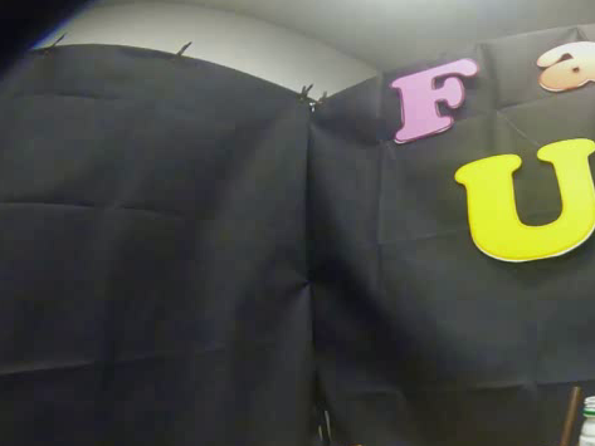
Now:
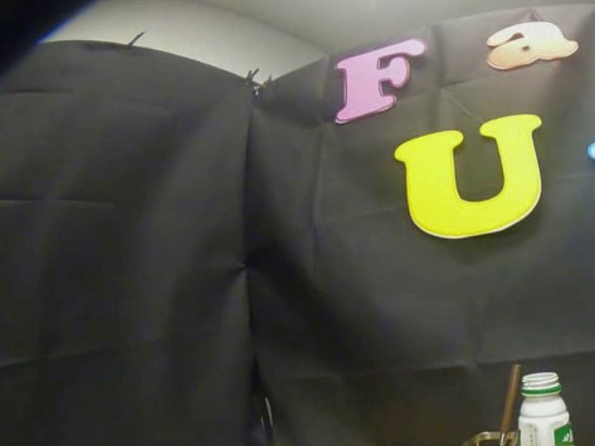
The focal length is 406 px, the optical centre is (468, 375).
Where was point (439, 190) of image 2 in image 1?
[500, 213]
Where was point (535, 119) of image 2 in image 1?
[590, 144]
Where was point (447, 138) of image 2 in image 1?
[505, 162]
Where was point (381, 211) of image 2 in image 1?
[444, 233]
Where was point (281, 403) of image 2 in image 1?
[341, 416]
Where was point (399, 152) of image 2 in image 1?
[459, 175]
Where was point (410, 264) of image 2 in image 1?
[472, 285]
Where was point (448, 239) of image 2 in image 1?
[510, 262]
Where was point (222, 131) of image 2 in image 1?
[281, 146]
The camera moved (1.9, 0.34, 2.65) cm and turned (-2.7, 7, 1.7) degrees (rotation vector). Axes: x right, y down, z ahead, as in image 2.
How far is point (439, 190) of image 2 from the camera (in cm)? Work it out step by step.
Match in image 1: (500, 213)
Lens distortion: too large to triangulate
Estimated depth ≈ 72.2 cm
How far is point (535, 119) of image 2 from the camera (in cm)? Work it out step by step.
Match in image 1: (590, 144)
Lens distortion: too large to triangulate
Estimated depth ≈ 65.1 cm
